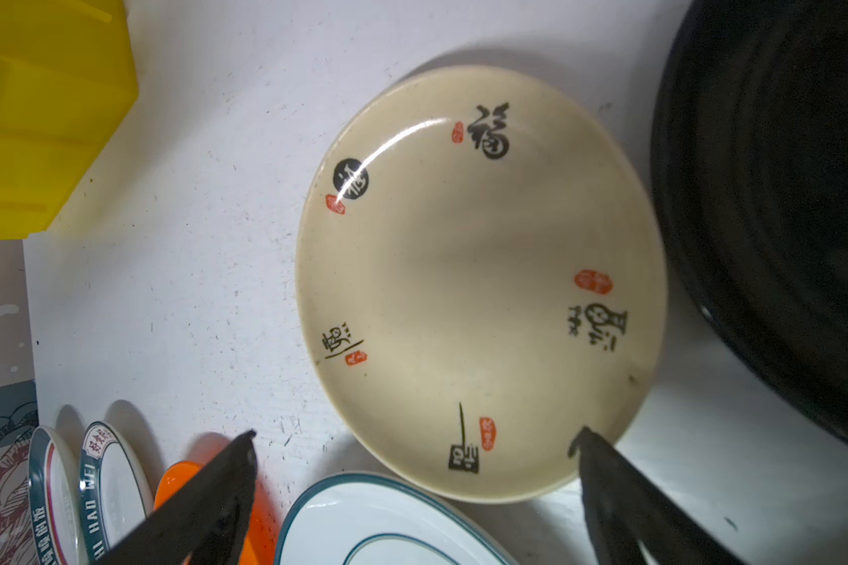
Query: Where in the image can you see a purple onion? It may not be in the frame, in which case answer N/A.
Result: N/A
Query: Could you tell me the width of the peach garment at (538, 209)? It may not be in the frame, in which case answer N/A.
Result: N/A
